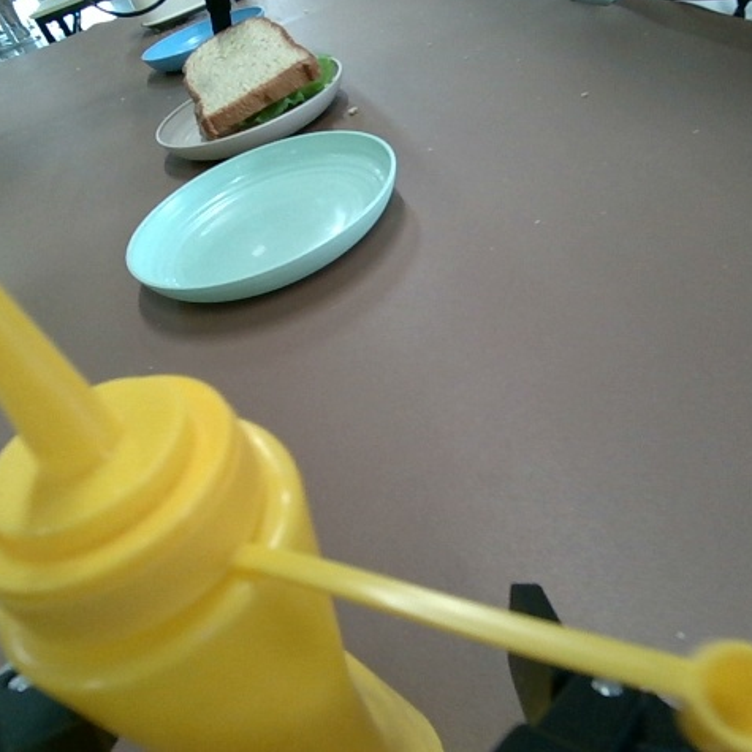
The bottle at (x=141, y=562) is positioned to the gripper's left.
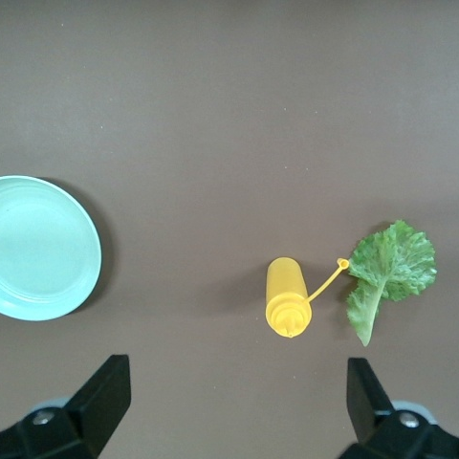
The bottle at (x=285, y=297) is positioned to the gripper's right.
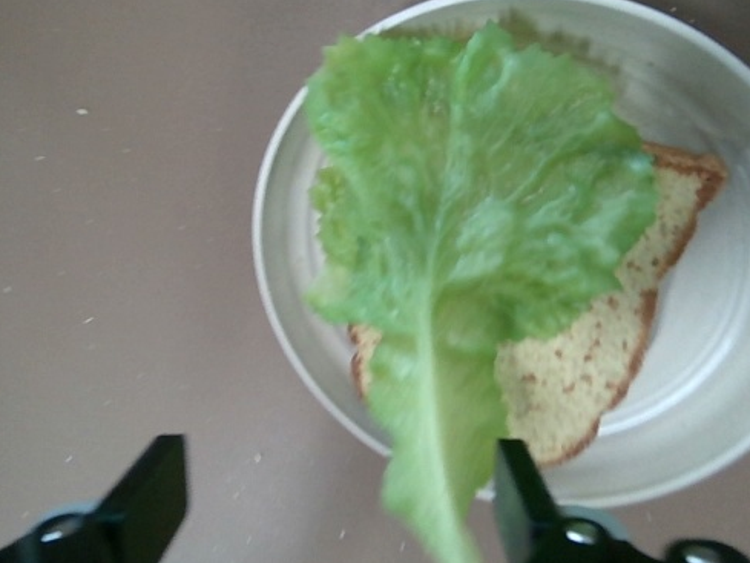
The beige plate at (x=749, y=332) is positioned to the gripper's right.
